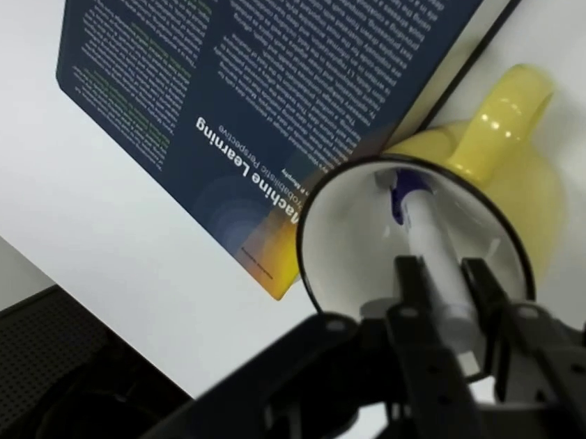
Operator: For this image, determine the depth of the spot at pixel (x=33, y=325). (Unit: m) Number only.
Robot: 0.874
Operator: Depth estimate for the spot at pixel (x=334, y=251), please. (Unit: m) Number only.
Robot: 0.216
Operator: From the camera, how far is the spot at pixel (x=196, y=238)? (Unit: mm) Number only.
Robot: 402
